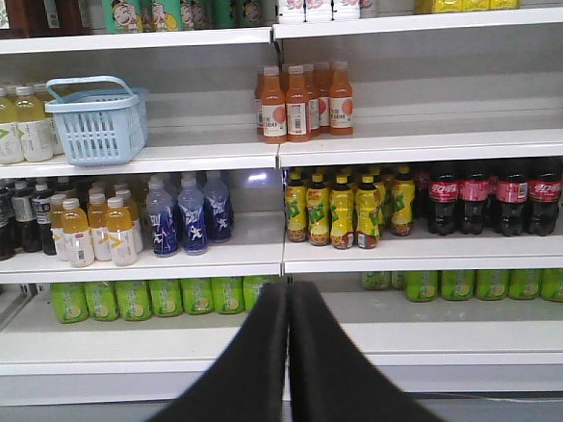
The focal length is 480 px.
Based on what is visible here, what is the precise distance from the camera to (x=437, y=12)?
1112 millimetres

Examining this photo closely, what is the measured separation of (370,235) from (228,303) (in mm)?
504

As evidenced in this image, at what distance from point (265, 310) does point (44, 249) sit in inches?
57.35

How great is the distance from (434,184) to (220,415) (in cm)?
132.9

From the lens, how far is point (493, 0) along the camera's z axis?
109.5cm

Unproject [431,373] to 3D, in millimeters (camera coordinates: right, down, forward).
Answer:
(410, 445, 1319)

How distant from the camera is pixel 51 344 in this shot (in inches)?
55.93

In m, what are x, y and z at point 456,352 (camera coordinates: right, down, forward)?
(0.467, 0.378, 1.285)

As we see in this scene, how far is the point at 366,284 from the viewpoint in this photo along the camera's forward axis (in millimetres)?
1582

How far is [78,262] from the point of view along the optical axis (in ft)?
4.265

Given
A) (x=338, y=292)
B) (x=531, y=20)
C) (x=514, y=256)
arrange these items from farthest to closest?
(x=338, y=292) > (x=514, y=256) > (x=531, y=20)

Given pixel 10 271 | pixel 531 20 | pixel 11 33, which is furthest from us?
pixel 10 271

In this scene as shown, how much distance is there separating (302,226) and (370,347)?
0.381 meters

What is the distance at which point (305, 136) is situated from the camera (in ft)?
4.142

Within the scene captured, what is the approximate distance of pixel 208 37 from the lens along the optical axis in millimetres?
1057

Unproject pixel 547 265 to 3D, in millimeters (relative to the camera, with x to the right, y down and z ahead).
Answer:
(683, 141, 1231)

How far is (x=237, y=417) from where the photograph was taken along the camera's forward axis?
65 mm

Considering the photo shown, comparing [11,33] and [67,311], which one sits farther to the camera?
[67,311]

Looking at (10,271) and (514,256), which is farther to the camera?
(10,271)

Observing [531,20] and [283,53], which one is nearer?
[531,20]

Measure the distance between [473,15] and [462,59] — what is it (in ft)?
1.268

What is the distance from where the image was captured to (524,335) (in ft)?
4.360

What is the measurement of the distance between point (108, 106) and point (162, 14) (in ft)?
0.796
